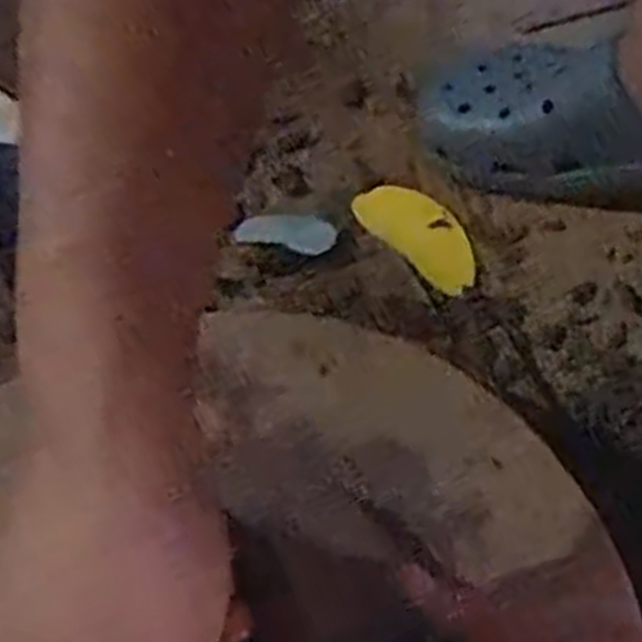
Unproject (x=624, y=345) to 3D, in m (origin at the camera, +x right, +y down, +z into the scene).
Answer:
(0.198, 0.016, 0.630)

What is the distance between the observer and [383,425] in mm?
530

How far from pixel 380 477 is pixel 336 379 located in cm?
6.2

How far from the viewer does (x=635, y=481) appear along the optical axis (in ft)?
1.881

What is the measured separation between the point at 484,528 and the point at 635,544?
0.109m

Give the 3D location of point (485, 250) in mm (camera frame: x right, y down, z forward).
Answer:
(113, -48, 673)

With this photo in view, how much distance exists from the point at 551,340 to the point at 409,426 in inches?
5.95

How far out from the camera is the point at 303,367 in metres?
0.535

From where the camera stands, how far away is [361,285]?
65.7 centimetres

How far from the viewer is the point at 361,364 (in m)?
0.547

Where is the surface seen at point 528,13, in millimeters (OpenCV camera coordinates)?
(163, -240, 773)

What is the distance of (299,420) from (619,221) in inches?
11.65

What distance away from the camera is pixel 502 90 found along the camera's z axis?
66.5 centimetres

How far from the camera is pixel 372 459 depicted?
0.514m

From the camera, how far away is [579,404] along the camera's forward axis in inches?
23.96

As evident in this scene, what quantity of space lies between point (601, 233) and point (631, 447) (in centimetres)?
16.3

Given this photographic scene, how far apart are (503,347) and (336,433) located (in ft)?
0.531

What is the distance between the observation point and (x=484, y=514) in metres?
0.496
